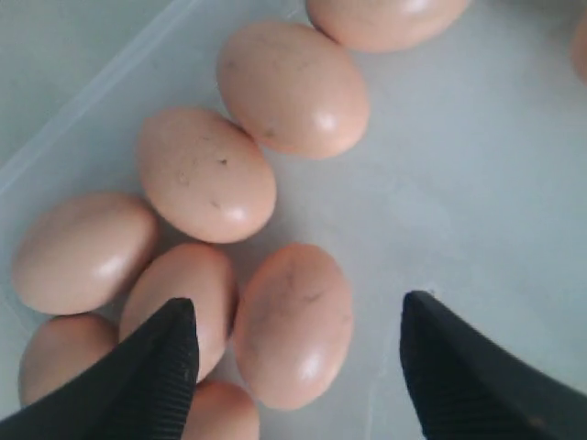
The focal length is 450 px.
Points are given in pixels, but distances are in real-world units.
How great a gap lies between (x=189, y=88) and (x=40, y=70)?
69mm

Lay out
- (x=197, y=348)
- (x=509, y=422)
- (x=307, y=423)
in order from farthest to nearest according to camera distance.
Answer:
(x=307, y=423) > (x=197, y=348) > (x=509, y=422)

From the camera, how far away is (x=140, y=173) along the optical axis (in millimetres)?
163

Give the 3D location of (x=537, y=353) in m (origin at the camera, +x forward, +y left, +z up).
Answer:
(0.188, -0.101, -0.062)

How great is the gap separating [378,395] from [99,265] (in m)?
0.127

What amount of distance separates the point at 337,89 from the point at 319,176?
0.161 feet

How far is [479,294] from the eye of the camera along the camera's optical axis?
0.620 feet

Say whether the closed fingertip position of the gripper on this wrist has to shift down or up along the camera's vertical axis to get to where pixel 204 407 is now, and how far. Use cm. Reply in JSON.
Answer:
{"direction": "down", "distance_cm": 4.2}

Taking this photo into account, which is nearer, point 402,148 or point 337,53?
point 337,53

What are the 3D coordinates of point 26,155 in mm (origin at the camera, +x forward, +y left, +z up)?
(209, 122, 22)

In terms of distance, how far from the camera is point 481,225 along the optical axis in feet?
0.614

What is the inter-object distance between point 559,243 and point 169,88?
0.175 metres

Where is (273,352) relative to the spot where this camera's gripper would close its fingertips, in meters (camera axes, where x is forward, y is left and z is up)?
(0.032, 0.008, -0.017)

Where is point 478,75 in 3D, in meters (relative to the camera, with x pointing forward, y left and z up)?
(0.183, -0.075, 0.051)

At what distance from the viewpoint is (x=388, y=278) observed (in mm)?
193

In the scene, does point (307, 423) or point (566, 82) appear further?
point (307, 423)

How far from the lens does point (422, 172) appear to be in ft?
0.619

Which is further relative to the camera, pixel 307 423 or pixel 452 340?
pixel 307 423

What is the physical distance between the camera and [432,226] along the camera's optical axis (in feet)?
0.622

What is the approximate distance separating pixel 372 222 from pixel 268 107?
0.071 m

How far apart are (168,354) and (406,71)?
14.5cm

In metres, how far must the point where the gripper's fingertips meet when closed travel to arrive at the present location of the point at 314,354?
0.037

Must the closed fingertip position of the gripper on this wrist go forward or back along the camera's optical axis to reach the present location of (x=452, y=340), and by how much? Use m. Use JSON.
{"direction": "back", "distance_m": 0.030}

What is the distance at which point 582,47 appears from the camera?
14.2 cm

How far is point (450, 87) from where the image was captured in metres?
0.185

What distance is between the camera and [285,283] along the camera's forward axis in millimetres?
159

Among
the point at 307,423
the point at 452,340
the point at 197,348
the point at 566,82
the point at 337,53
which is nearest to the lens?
the point at 452,340
